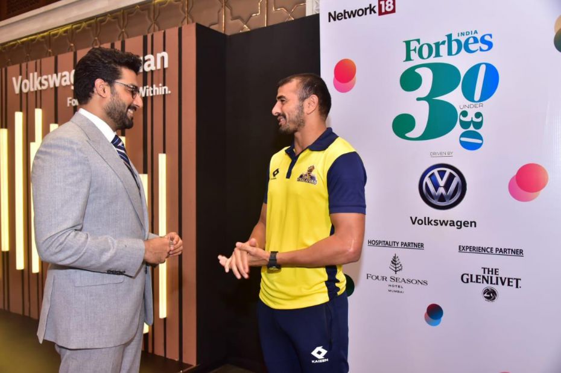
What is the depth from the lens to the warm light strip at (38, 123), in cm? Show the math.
Edge pixels: (38, 108), (38, 143)
Physical size across the view ≈ 29.7 cm
Size in the image = 143 - 108 = 35 px
Focal length ≈ 440 px
Depth = focal length · physical size / size in the image = 440 · 29.7 / 35 = 373.4 cm
